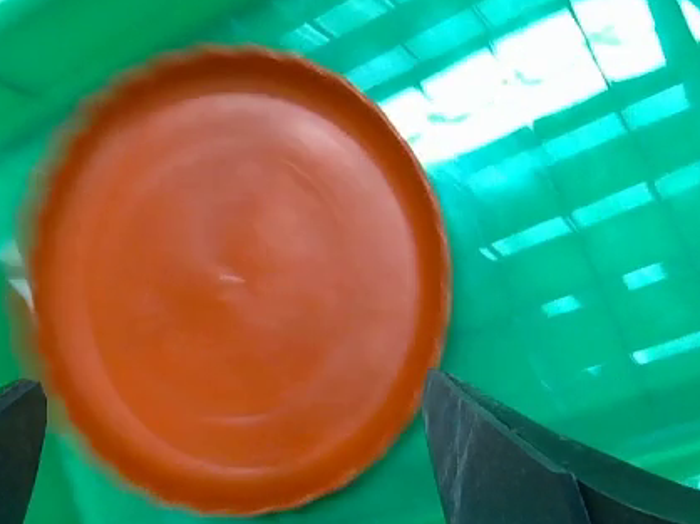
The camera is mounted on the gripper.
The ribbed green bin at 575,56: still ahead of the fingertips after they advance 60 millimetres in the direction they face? yes
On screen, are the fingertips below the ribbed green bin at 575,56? yes
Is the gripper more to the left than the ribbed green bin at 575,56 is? yes
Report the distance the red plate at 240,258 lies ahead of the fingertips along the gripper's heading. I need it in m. 0.097 metres
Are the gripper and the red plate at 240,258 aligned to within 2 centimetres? no
